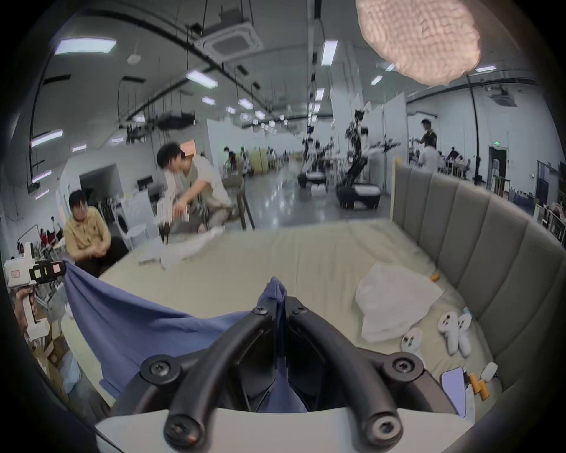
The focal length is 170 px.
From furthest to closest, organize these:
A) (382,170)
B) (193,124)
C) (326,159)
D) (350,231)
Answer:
(193,124), (326,159), (382,170), (350,231)

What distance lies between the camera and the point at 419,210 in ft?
2.024

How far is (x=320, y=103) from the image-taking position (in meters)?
5.601

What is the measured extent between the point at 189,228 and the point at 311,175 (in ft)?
10.340

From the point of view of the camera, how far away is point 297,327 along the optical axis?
0.074 meters

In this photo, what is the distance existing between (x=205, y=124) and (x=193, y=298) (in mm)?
7564

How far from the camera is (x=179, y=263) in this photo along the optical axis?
2.628 ft

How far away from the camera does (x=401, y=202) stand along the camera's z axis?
77.8 centimetres

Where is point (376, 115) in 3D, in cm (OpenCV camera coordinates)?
(192.2, -230.5, 263.1)

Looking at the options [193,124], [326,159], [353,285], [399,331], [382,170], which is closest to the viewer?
[399,331]

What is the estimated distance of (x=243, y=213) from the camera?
5.195 feet

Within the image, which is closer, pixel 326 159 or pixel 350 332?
pixel 350 332

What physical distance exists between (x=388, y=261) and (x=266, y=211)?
8.298 ft

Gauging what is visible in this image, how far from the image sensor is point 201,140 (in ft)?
19.774

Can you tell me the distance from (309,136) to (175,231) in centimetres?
352.8

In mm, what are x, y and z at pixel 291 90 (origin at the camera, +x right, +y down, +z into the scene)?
(361, -5861, 5666)

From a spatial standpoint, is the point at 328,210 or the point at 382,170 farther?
the point at 382,170

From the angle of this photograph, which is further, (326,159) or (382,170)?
(326,159)

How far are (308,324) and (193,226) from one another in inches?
60.54

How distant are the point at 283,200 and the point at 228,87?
6.061 metres

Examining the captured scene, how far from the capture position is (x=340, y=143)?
4.994 meters

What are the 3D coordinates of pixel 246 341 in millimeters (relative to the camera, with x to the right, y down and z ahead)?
(-16, 49, 60)

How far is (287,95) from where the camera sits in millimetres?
5829
